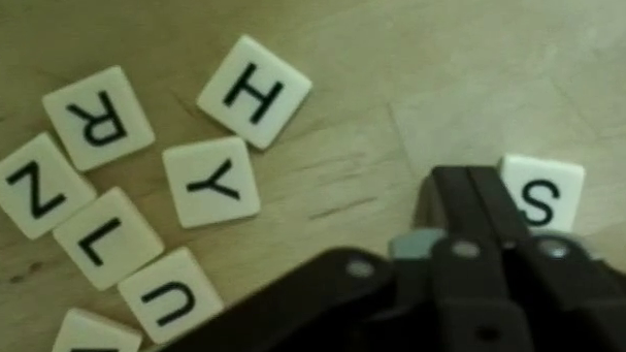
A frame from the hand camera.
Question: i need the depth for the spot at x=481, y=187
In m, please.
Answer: 0.154 meters

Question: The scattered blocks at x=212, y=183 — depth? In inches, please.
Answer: 6.7 inches

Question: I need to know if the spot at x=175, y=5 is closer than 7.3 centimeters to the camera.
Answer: No

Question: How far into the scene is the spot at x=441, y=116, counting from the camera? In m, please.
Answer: 0.169 meters

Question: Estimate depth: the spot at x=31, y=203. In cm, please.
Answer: 17.1 centimeters

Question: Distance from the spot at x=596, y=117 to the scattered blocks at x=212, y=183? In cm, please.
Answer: 8.7 centimeters

